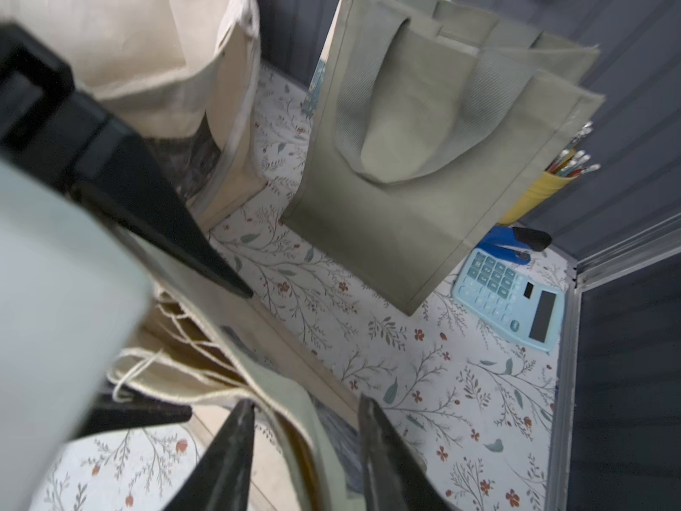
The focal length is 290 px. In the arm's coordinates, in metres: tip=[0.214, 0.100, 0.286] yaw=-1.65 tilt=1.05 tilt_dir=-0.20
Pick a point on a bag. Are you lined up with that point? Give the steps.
Bag: at (454, 103)
Spot straight below the gripper: (258, 437)
Gap right in the picture ≈ 0.136 m
Gap up in the picture ≈ 0.238 m
Picture right, in the arm's axes = (cos(yaw), sin(yaw)) = (cos(-1.65), sin(-1.65)) = (-0.079, -0.997)
Picture up, in the arm's axes = (-sin(yaw), cos(yaw)) = (0.997, -0.079)
Move = gap right * picture right + gap up * picture up = 0.136 * (-0.079, -0.997) + 0.238 * (0.997, -0.079) = (0.227, -0.154) m
New position = tip + move = (0.214, 0.100) + (0.227, -0.154) = (0.441, -0.054) m
Distance to move = sqrt(0.227^2 + (-0.154)^2) = 0.274 m
Lined up (within 0.02 m)? 0.274 >= 0.02, so no
